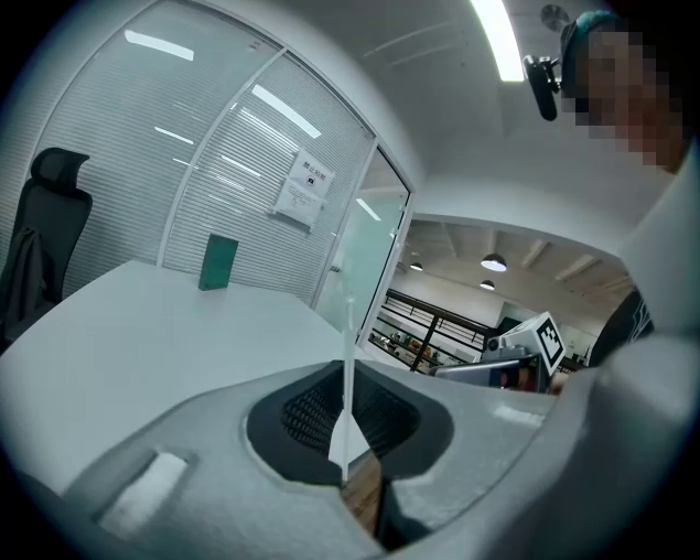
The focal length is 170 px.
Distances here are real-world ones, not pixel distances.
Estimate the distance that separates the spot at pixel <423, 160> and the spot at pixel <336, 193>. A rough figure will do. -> approx 1.8 metres
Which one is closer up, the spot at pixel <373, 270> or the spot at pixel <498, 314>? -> Should be the spot at pixel <373, 270>.
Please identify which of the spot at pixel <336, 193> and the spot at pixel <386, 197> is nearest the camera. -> I'd say the spot at pixel <336, 193>.
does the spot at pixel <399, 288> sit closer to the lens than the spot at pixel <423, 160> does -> Nope.
